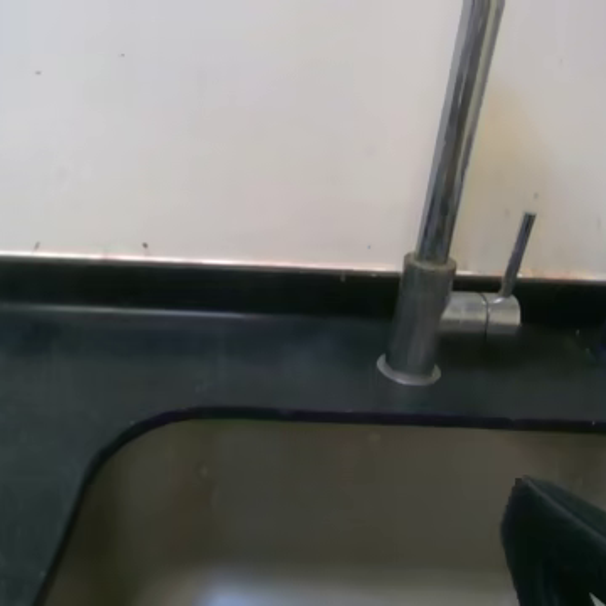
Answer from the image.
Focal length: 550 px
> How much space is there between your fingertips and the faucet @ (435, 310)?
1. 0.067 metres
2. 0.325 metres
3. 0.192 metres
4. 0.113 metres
2.
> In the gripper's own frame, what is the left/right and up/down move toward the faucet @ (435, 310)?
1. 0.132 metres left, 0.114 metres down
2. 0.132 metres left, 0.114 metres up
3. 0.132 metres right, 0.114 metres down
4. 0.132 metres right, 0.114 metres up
3.
